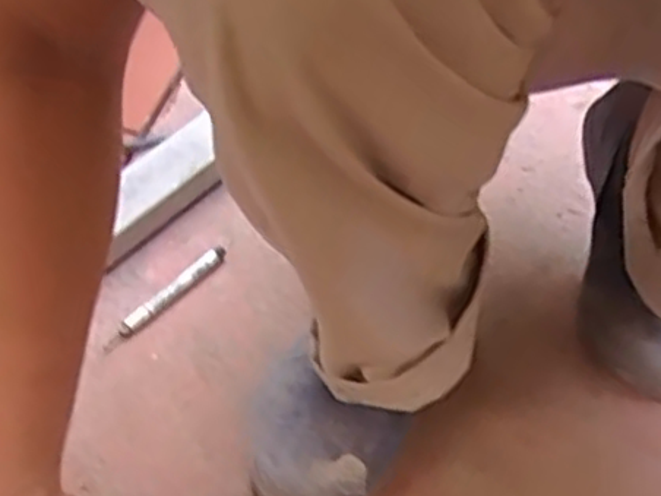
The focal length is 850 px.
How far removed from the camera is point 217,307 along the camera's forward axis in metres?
0.624

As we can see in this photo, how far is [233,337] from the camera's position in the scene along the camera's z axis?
60.4 cm

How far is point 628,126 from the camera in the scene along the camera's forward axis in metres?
0.633

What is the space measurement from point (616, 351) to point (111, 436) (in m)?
0.345

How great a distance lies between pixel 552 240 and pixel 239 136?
0.504 m

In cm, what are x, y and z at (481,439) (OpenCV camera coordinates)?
(9.7, 12.6, 56.2)

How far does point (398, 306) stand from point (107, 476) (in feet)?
0.697

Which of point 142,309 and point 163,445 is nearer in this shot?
point 163,445

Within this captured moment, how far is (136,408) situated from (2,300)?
191 millimetres

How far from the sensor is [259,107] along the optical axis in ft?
0.871

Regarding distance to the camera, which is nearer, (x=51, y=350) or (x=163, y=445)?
(x=51, y=350)

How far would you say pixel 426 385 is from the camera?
48.5 centimetres

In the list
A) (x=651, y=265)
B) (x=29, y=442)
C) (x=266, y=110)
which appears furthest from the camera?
(x=651, y=265)

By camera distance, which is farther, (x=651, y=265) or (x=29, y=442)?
(x=651, y=265)

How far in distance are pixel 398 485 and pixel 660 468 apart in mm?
166

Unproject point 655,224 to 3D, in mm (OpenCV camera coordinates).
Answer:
(197, -11, 565)

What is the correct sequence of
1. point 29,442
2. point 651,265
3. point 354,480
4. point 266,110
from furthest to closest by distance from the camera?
point 651,265
point 354,480
point 29,442
point 266,110

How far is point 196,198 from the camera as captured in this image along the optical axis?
2.298 feet

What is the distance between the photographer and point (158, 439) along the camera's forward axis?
0.528 meters

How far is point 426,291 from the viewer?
468mm

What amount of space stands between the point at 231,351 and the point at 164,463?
10.5 cm

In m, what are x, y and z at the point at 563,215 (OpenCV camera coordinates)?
(0.191, -0.023, 0.754)

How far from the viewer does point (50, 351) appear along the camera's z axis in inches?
15.57
